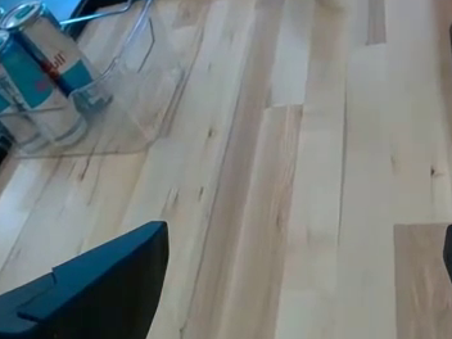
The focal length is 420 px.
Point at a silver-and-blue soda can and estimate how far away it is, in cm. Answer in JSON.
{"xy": [30, 21], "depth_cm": 44.7}
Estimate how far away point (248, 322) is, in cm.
32.2
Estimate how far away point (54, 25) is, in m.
0.47
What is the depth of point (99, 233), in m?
0.42
